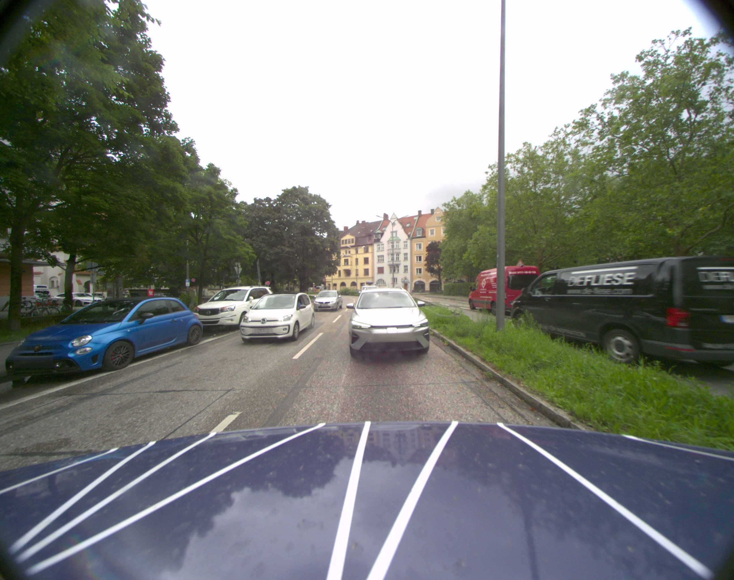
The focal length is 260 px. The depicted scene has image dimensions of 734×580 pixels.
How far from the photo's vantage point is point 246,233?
30955mm

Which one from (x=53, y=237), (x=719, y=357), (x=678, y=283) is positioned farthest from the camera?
(x=53, y=237)

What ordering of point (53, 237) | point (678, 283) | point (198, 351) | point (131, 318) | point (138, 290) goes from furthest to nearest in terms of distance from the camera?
1. point (138, 290)
2. point (53, 237)
3. point (198, 351)
4. point (131, 318)
5. point (678, 283)

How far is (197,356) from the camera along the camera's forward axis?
269 inches

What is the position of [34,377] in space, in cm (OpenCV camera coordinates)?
(-586, 148, 453)

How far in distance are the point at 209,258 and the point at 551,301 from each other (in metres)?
19.6

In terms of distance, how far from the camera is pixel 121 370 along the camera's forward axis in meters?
5.30

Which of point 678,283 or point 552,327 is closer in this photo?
point 678,283

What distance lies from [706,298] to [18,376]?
10966 millimetres

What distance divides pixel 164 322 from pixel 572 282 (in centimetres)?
1008

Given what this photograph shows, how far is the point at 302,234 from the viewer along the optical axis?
3779cm

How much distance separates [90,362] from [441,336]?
7752 mm

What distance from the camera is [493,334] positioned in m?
6.14

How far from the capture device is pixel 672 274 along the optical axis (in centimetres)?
405

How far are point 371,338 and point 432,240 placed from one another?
7073cm

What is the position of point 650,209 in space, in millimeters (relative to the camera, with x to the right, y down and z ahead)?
(16684, -4917, 15275)

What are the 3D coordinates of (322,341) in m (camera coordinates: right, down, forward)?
(-1.47, 1.55, 8.26)

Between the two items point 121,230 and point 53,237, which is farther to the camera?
point 53,237

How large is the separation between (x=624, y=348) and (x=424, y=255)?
7029 cm

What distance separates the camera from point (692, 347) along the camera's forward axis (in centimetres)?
373

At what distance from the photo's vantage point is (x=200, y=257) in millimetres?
17484

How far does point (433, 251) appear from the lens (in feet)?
203

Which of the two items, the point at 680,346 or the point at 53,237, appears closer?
the point at 680,346
